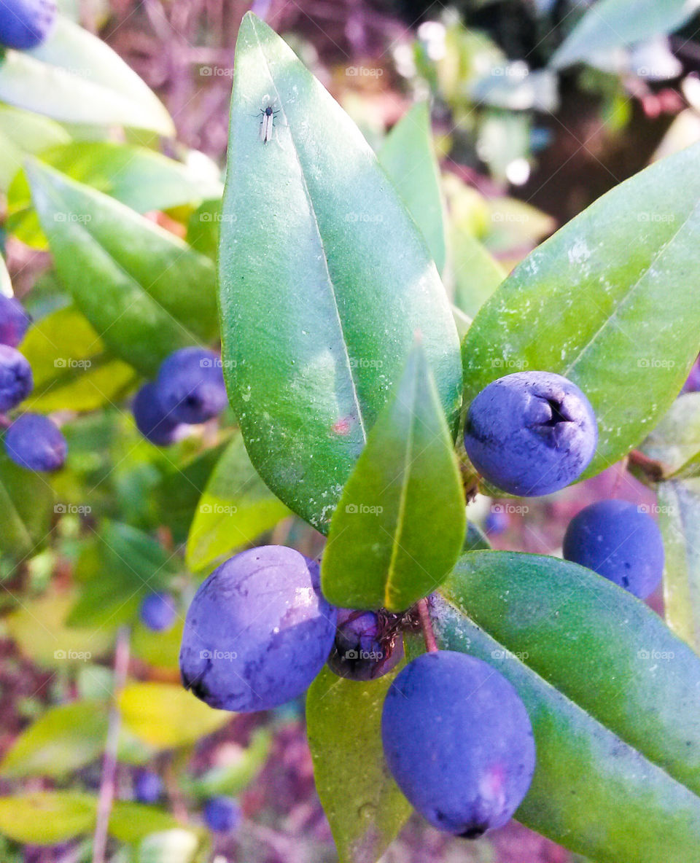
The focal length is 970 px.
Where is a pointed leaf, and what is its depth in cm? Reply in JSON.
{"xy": [314, 281], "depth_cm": 6.7}
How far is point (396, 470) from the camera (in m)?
0.054
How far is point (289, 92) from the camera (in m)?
0.067
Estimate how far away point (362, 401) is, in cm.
6.8
